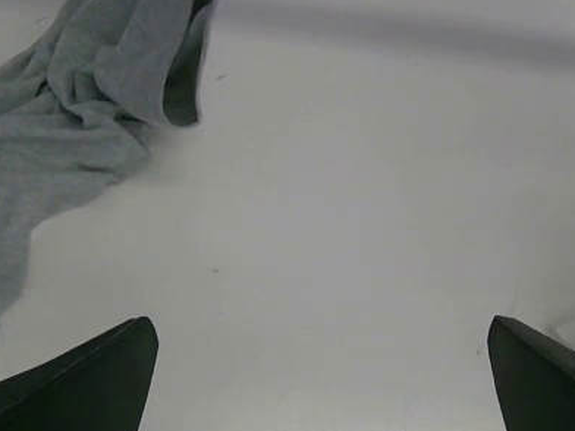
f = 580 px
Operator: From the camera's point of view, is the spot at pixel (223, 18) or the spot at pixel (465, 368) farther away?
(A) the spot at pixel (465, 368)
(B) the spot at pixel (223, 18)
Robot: B
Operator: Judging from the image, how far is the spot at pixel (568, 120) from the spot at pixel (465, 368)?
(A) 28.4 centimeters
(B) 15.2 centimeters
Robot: A
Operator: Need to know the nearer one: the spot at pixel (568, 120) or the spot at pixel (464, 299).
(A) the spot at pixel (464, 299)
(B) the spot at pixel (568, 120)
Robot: A
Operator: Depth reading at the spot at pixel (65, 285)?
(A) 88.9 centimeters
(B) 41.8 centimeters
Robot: B
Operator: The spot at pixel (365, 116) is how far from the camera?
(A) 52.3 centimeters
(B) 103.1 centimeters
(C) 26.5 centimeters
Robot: A
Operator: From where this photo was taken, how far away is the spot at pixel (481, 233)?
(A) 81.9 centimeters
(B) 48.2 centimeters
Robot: B
